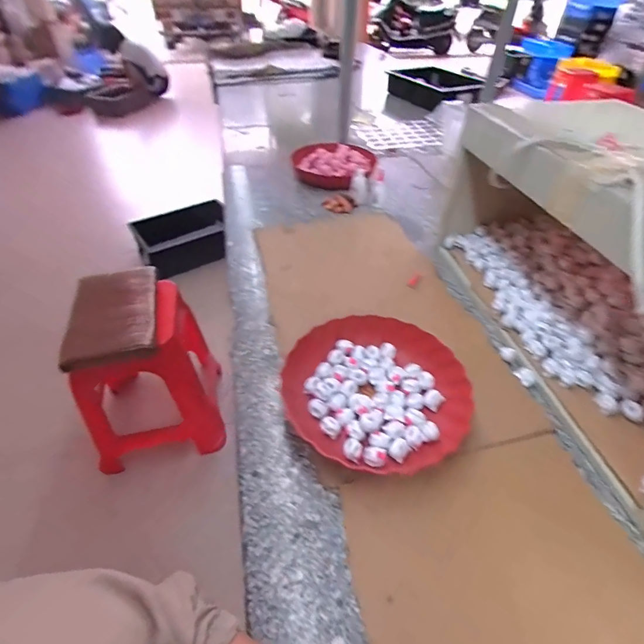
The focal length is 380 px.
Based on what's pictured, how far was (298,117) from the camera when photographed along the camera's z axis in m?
2.46

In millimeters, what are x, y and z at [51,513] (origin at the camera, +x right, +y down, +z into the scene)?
(-1010, 717, 1412)

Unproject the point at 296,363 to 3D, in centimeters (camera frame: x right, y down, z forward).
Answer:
(-3.6, 5.8, 53.4)

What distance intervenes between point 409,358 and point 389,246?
11.45 inches

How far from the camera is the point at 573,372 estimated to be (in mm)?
539

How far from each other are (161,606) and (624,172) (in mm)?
617

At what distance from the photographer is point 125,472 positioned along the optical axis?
1.30 metres

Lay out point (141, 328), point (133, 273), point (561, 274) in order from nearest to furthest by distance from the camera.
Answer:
point (561, 274) < point (141, 328) < point (133, 273)

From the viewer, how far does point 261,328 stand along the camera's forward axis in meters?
0.66

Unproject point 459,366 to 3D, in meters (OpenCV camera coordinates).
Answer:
(0.195, 0.063, 0.533)

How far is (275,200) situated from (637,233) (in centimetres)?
78.2

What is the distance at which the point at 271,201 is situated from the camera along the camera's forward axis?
96.9 centimetres

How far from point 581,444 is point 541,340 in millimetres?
159

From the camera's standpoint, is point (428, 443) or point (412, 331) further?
point (412, 331)

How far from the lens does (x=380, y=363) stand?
0.56m

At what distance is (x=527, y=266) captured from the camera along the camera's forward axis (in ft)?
2.25

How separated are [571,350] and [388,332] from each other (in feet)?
0.87

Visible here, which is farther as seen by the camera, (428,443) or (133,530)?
(133,530)

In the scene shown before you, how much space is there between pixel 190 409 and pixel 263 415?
2.777 feet

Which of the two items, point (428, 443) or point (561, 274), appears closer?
point (428, 443)

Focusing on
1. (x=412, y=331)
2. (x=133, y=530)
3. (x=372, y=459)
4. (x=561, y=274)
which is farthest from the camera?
(x=133, y=530)

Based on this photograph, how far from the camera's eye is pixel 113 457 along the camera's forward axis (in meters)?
1.28

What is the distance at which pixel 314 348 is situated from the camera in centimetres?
56.0
